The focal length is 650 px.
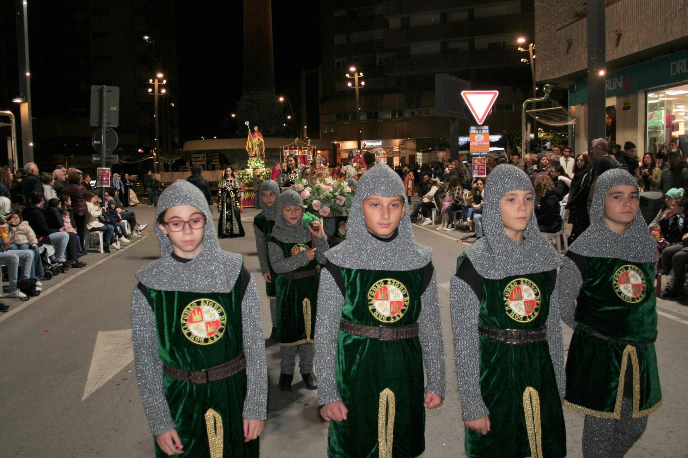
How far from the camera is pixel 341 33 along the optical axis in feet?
251

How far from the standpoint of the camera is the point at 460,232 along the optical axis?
735 inches

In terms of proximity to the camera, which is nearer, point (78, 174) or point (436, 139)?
point (78, 174)

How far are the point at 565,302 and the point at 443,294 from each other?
251 inches

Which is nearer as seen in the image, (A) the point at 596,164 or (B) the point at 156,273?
(B) the point at 156,273

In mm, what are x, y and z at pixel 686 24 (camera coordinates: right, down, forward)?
(8896, -5329, 16808)

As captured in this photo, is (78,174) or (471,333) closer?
(471,333)

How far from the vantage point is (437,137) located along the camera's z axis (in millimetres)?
66352

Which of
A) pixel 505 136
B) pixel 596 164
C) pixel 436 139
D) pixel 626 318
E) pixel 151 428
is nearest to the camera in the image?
pixel 151 428

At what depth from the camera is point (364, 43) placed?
2950 inches

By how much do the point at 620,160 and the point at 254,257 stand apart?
757cm

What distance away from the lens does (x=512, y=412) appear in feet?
9.96

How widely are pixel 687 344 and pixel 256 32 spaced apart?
36.9 metres

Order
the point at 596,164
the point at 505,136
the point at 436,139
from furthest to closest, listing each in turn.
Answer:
the point at 436,139, the point at 505,136, the point at 596,164

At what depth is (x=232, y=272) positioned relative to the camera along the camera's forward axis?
2950 mm

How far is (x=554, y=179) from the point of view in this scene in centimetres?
1425

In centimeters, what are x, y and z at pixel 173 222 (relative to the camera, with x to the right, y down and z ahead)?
(-77, -3, 292)

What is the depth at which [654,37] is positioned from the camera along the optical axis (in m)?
18.5

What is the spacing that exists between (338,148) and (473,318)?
72606 millimetres

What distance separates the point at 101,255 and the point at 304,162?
33.4 feet

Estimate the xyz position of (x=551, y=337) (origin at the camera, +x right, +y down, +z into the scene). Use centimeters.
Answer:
(103, 54, 320)

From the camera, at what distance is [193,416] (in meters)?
2.86

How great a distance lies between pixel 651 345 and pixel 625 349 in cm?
20
